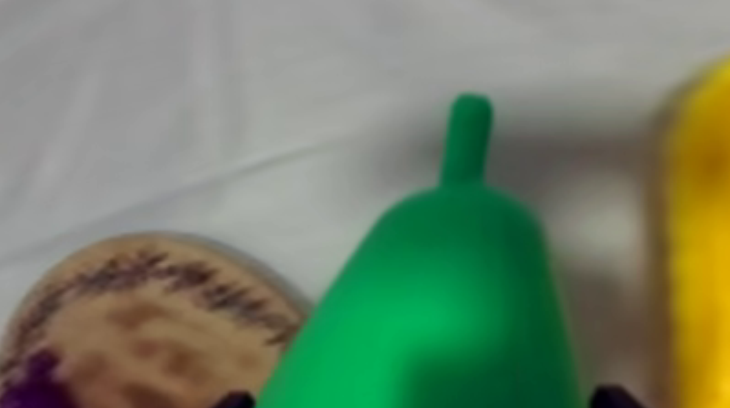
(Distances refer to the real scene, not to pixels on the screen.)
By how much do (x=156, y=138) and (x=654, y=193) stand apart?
287mm

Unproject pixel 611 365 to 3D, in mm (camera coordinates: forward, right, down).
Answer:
(326, 120, 78)

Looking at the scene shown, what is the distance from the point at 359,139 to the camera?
14.99 inches

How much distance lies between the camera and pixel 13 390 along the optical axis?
15.62 inches

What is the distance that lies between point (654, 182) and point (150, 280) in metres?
0.283

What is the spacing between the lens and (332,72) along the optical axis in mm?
391

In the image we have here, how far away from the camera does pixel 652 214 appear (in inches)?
12.95

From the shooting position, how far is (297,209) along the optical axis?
387 millimetres

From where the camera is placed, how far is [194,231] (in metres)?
0.406

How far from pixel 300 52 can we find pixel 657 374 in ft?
0.848

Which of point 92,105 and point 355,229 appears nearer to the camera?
point 355,229

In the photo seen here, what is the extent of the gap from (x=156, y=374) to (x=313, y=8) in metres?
0.232

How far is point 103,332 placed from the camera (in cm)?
41.7

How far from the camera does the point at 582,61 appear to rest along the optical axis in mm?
349

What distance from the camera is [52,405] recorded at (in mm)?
403

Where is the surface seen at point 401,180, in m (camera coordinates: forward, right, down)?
(0.370, 0.019, -0.012)

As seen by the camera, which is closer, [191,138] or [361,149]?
[361,149]

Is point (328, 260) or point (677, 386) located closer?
point (677, 386)

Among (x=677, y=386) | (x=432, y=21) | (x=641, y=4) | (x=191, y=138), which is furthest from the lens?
(x=191, y=138)

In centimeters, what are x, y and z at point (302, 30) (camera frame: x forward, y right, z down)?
(40.0, -3.7, -10.0)

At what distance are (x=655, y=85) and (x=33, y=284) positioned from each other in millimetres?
404

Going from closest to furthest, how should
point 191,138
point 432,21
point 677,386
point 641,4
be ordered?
point 677,386 < point 641,4 < point 432,21 < point 191,138

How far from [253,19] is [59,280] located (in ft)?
0.669
